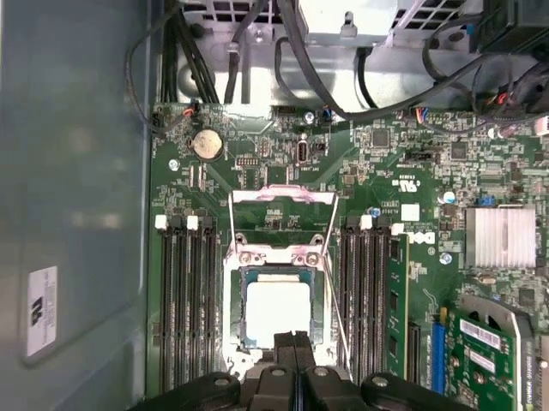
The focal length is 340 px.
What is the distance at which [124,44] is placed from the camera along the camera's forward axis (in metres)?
0.196

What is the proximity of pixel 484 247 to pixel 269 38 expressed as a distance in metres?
0.217

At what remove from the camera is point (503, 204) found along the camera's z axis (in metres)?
0.244

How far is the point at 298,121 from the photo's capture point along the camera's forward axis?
0.796 ft

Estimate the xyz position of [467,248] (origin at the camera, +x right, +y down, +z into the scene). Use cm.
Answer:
(13.9, 2.8, 24.2)

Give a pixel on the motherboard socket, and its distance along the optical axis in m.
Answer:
(233, 292), 0.236 m

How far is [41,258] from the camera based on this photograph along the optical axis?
0.124 meters

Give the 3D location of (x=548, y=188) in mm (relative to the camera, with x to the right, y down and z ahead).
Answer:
(203, -15, 247)

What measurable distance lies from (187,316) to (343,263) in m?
0.115

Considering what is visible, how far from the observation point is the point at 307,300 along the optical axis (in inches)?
9.10

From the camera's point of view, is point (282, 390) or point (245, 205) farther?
point (245, 205)

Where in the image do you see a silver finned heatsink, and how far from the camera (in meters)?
(499,235), 0.236 meters

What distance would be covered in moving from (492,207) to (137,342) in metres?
0.266

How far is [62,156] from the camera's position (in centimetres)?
13.5

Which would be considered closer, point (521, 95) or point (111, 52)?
point (111, 52)

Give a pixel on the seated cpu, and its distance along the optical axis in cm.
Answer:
[279,311], 23.0 cm

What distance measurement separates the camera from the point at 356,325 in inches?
9.36

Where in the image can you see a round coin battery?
(207,142)

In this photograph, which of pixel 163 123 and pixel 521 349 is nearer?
pixel 521 349

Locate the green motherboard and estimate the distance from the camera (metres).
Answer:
(258, 163), 0.241 metres

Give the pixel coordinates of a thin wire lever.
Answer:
(340, 318)

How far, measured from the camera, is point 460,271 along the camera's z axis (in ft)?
0.800

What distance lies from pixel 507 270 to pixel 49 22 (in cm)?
30.2
